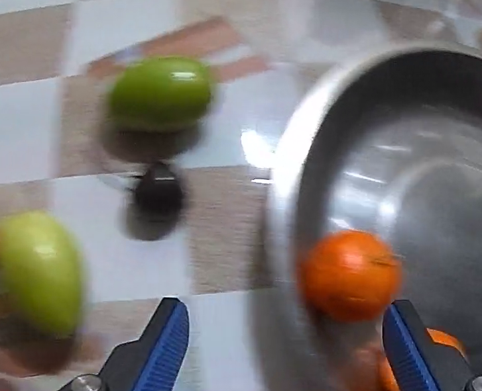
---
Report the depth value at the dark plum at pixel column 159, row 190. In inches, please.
6.9
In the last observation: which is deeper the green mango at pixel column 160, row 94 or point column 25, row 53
point column 25, row 53
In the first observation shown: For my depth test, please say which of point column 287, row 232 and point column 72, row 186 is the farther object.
point column 72, row 186
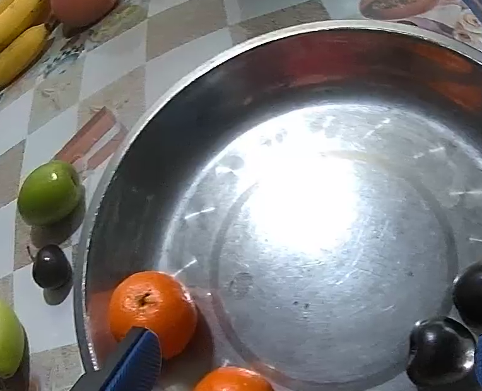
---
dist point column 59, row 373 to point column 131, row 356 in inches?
5.7
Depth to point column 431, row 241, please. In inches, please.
6.0
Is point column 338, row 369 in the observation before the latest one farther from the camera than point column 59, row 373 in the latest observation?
No
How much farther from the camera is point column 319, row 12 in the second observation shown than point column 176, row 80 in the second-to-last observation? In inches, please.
2.2
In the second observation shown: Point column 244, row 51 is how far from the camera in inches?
7.7
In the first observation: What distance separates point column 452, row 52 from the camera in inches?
8.0
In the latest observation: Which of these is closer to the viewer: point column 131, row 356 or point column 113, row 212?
point column 131, row 356
